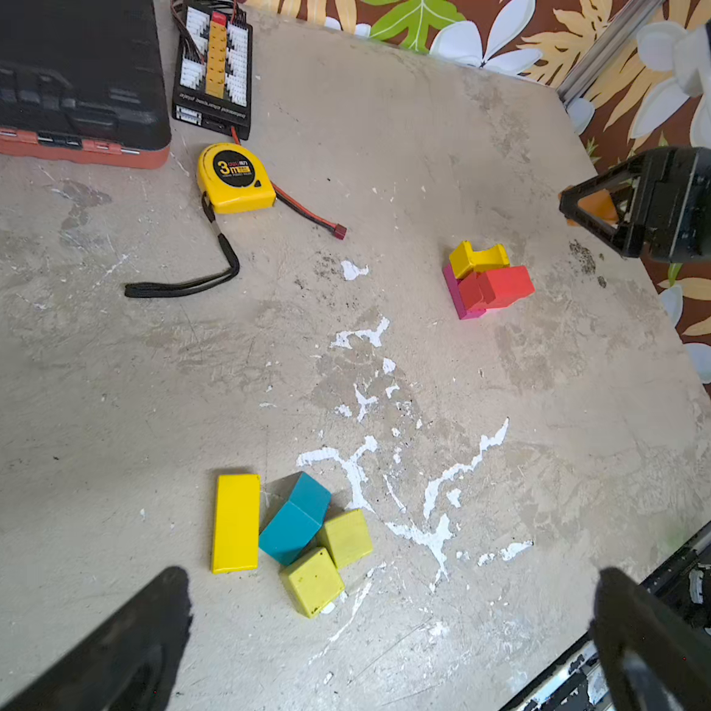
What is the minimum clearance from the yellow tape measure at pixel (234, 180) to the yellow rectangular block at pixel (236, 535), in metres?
0.207m
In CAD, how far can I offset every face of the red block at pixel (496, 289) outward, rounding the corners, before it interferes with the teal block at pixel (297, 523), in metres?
0.229m
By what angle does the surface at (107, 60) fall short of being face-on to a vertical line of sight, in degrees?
1 degree
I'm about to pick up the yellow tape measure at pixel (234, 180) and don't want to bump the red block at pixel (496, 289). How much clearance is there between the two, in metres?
0.200m
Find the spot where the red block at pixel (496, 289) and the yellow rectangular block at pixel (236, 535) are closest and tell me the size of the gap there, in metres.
0.259m
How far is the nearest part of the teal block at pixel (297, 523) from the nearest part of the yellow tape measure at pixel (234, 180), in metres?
0.219m
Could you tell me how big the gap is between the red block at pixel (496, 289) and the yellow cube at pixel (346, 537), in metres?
0.227m
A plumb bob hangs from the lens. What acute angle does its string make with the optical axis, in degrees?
32 degrees
